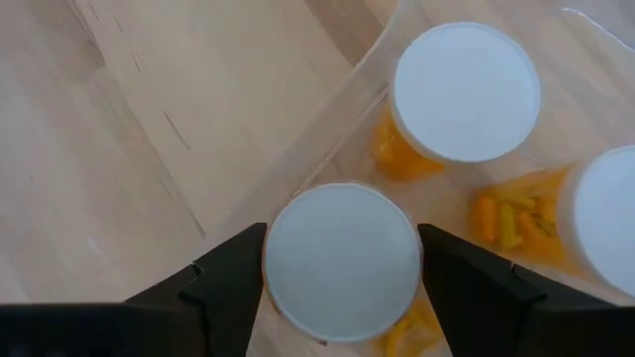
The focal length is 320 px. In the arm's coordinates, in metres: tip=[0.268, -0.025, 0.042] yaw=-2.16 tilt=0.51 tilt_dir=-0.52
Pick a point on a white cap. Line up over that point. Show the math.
White cap: at (342, 246)
Where the gripper would land: (347, 235)
Offset right in the image ≈ -0.002 m
Offset up in the image ≈ -0.002 m
Image right, in the arm's axes = (cos(yaw), sin(yaw)) = (cos(-2.16), sin(-2.16)) = (-0.556, -0.831)
Image up, in the arm's axes = (-sin(yaw), cos(yaw)) = (0.831, -0.556)
Move = offset right * image right + offset up * image up = -0.002 * (-0.556, -0.831) + (-0.002) * (0.831, -0.556) = (-0.001, 0.003) m
Goal = tip + move = (0.268, -0.025) + (-0.001, 0.003) = (0.267, -0.022) m
Distance to move = sqrt((-0.001)^2 + 0.003^2) = 0.003 m
Lined up already (within 0.02 m)? 0.003 < 0.02, so yes
